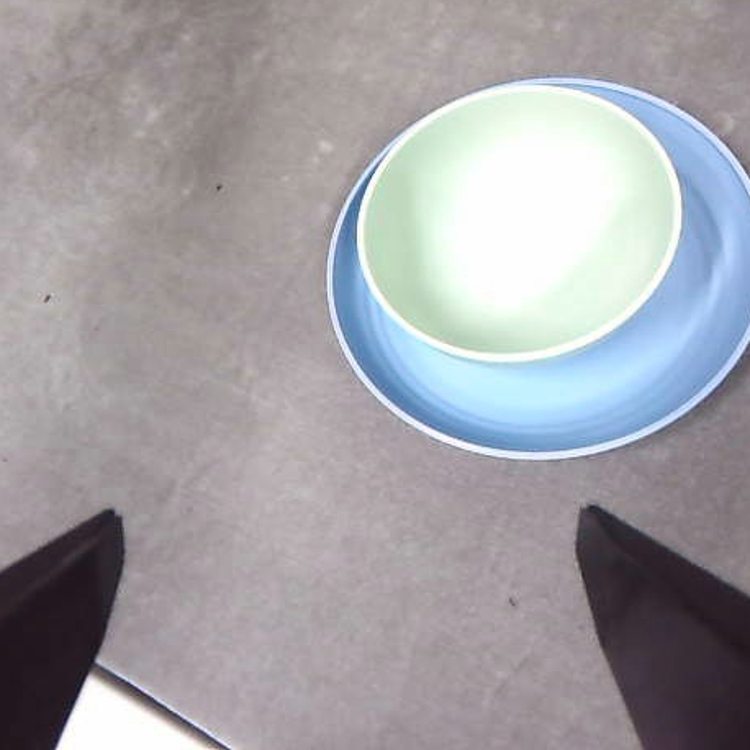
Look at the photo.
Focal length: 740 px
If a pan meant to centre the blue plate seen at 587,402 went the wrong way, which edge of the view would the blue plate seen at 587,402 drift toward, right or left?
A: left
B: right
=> B
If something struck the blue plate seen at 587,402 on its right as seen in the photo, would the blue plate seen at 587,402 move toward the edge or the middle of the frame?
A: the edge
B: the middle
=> B
